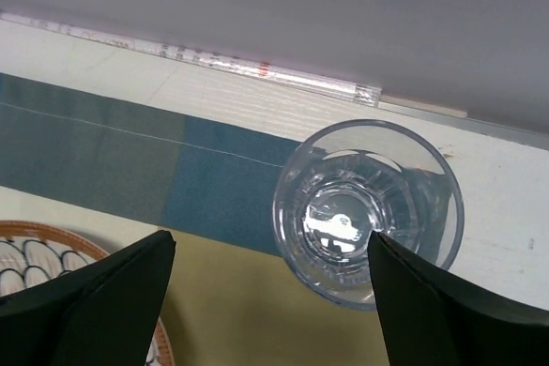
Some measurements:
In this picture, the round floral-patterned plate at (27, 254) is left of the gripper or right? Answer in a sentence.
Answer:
To reach the round floral-patterned plate, the hand has to go left.
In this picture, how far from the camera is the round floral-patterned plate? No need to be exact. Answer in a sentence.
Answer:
From where the picture was taken, the round floral-patterned plate is about 23 cm away.
